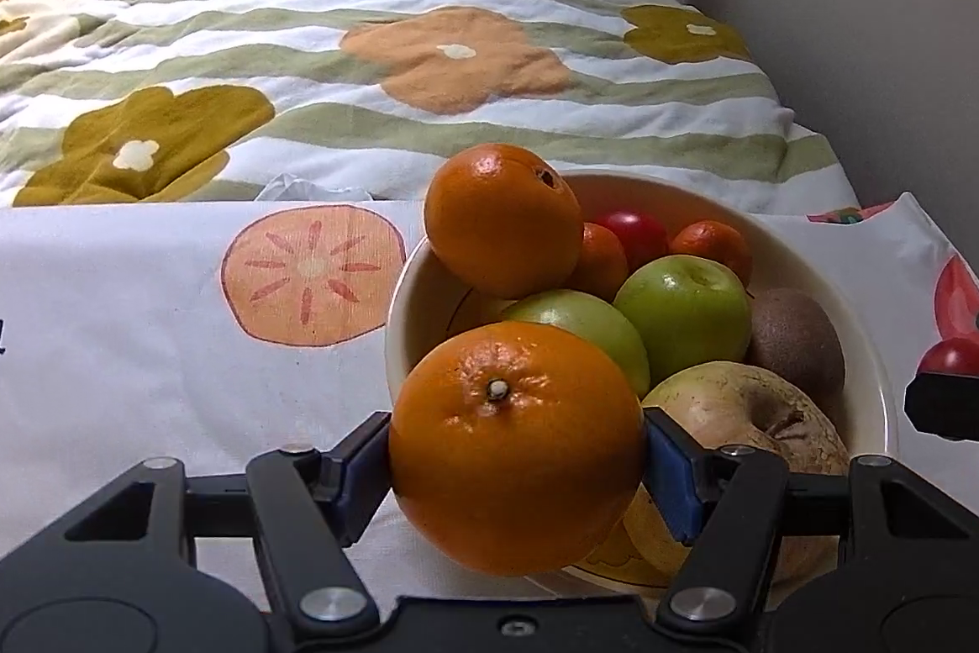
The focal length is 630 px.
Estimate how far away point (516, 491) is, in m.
0.117
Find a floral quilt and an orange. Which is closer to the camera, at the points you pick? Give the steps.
Floral quilt: at (213, 61), depth ≈ 66.4 cm
Orange: at (517, 436), depth ≈ 11.9 cm
Compare the depths: 11.9 < 66.4
Closer: orange
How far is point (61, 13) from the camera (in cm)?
72.3
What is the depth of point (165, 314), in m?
0.231
